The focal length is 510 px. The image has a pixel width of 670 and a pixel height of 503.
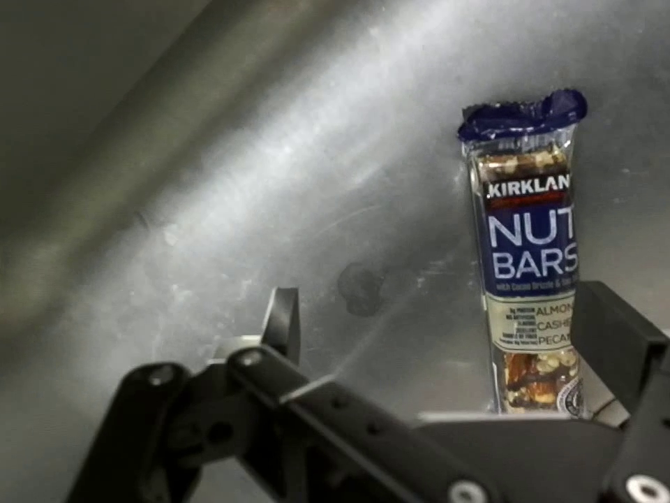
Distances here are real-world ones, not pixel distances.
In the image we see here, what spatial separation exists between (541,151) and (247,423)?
132mm

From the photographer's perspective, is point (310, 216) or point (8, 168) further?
point (310, 216)

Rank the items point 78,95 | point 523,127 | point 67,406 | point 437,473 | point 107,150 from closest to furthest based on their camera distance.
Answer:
point 437,473, point 78,95, point 523,127, point 107,150, point 67,406

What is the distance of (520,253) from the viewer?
0.601 ft

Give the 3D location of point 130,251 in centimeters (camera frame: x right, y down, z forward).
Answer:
(-8.8, 0.0, 22.0)

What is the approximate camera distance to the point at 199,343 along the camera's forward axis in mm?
234

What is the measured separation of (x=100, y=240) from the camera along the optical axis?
216mm

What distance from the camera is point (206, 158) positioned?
20.4cm

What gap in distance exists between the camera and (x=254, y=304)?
0.23 metres

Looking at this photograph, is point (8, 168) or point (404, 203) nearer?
point (8, 168)

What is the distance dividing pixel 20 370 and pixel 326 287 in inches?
5.03

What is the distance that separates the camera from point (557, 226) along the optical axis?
0.582ft

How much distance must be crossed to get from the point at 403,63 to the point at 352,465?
149 millimetres

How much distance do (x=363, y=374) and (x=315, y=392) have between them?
138mm

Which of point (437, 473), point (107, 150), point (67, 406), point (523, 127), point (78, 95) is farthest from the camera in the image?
point (67, 406)

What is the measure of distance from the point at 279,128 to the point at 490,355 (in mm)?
130

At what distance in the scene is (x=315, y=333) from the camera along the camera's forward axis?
0.23m

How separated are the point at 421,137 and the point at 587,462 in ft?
0.44

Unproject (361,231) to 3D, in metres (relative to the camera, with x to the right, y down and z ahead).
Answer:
(0.011, -0.008, 0.209)

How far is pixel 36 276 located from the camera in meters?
0.21

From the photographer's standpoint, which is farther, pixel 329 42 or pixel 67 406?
pixel 67 406

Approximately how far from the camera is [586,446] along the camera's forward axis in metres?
0.09

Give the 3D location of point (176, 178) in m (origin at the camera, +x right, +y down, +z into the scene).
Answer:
(-0.065, -0.030, 0.208)
